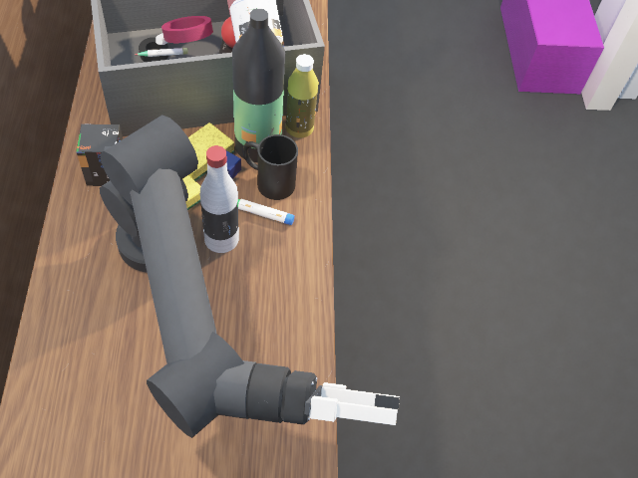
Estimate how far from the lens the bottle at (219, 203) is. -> The bottle at (219, 203) sits about 116 centimetres away.
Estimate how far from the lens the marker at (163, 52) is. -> The marker at (163, 52) sits about 149 centimetres away.
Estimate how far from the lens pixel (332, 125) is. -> Pixel (332, 125) sits about 251 centimetres away.
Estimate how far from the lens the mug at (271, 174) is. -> The mug at (271, 174) sits about 129 centimetres away.
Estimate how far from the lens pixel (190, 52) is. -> Pixel (190, 52) sits about 154 centimetres away.
